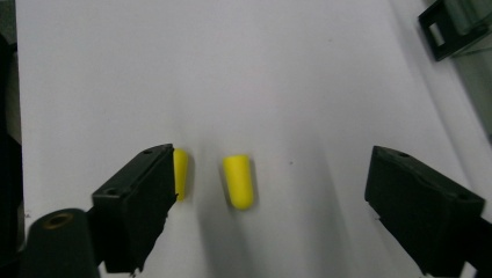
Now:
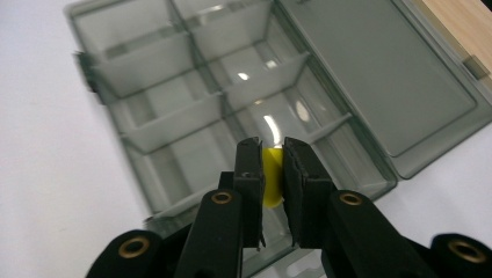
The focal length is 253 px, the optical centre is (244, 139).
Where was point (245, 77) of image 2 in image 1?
out of view
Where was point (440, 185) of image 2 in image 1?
out of view
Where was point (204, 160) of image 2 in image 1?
out of view
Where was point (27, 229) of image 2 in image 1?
[328, 205]
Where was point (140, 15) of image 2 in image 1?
out of view
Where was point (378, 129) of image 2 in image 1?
out of view
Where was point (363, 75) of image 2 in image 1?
out of view
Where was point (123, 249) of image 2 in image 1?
on the gripper
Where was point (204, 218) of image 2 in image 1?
on the gripper
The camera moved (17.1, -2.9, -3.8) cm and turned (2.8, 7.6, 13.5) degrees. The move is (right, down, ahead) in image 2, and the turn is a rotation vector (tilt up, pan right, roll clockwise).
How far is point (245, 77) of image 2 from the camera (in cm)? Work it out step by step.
Same point in image 1: out of view, so can't triangulate
Depth ≈ 19.8 cm
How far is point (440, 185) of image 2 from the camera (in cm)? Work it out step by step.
Same point in image 1: out of view, so can't triangulate
Depth ≈ 18.2 cm
